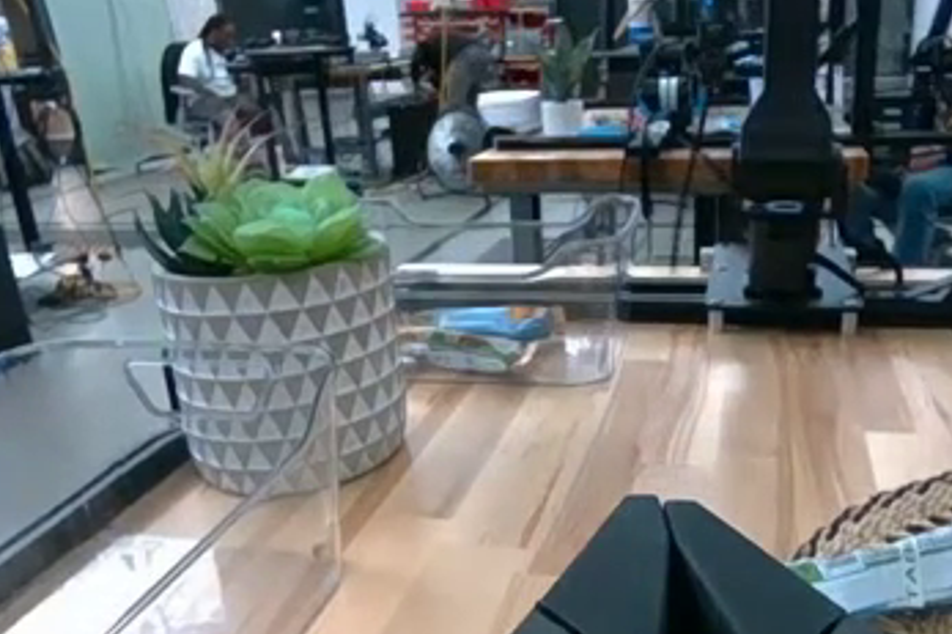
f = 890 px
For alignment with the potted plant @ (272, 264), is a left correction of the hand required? Yes.
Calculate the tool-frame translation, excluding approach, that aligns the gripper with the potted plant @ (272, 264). Left by 178 millimeters, down by 40 millimeters.
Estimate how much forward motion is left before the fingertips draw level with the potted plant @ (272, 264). 360 millimeters.
